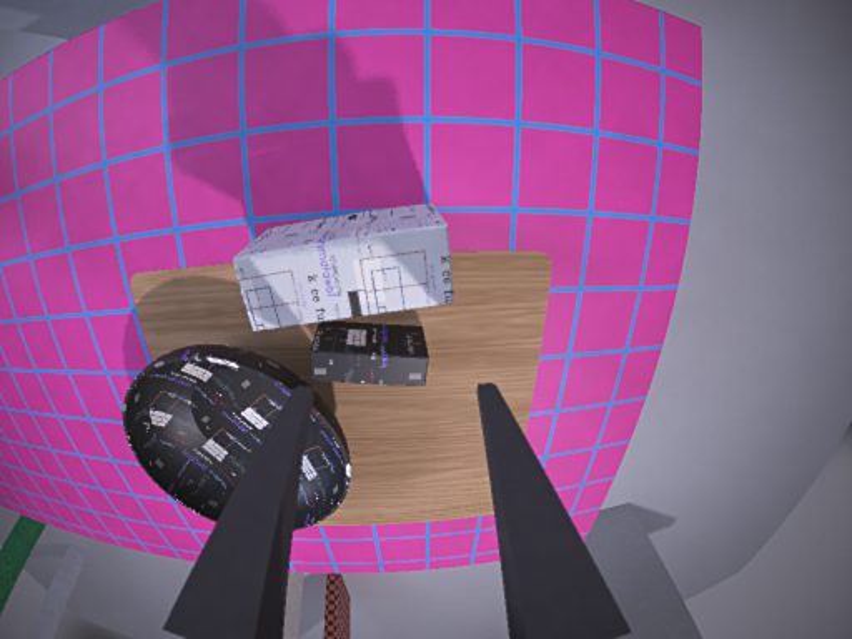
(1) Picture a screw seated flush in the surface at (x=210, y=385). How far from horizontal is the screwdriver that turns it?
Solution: About 89°
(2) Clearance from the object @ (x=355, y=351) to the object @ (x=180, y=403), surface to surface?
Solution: About 0.7 centimetres
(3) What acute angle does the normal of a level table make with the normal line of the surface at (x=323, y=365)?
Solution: About 0°
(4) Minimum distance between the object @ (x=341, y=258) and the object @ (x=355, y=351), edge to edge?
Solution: About 2.5 centimetres
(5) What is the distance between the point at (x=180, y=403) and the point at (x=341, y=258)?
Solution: About 18.2 centimetres
